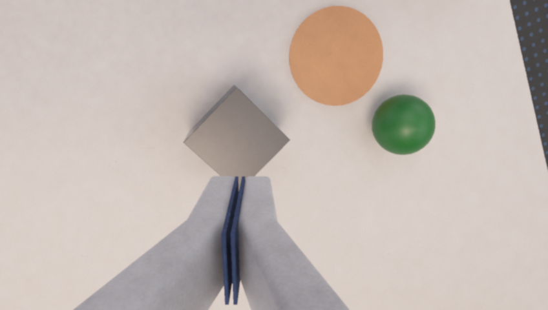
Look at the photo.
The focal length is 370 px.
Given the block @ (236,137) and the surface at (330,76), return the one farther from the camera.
surface at (330,76)
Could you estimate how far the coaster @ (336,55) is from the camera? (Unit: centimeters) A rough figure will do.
35
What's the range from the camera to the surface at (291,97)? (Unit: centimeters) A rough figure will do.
36
